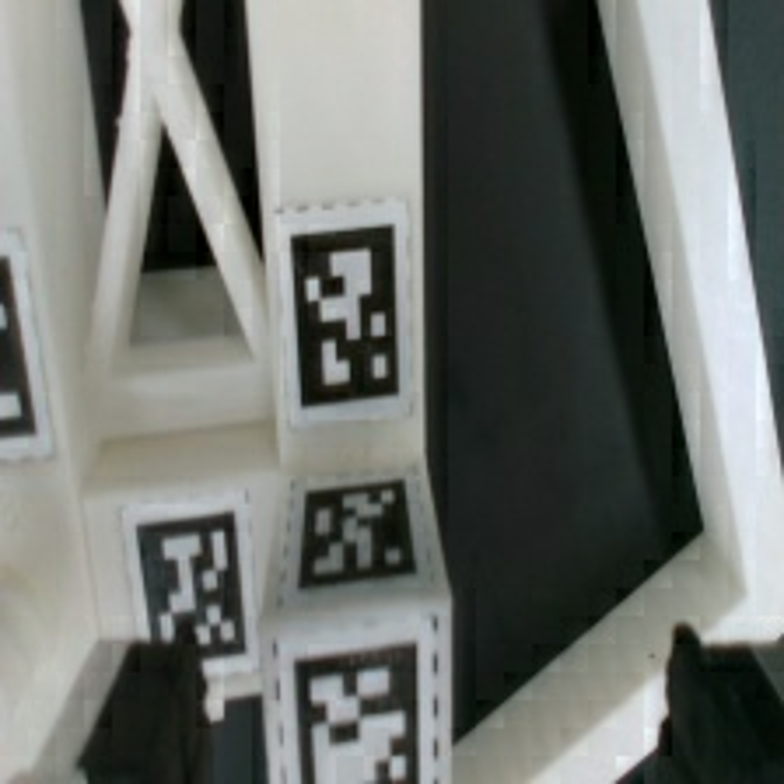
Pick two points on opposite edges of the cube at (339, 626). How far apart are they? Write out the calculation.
True size ≈ 3.0 cm
Edges: (264, 626), (449, 626)
Apparent size = 449 - 264 = 185 px
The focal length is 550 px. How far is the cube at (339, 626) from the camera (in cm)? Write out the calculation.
Depth = focal length × true size / apparent size = 550 × 3.0 / 185 = 8.9 cm
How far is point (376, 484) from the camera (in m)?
0.11
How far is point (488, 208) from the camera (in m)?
0.21
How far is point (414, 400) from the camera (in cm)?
11.5
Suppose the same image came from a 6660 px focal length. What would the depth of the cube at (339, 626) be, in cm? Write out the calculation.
Depth = focal length × true size / apparent size = 6660 × 3.0 / 185 = 108.0 cm
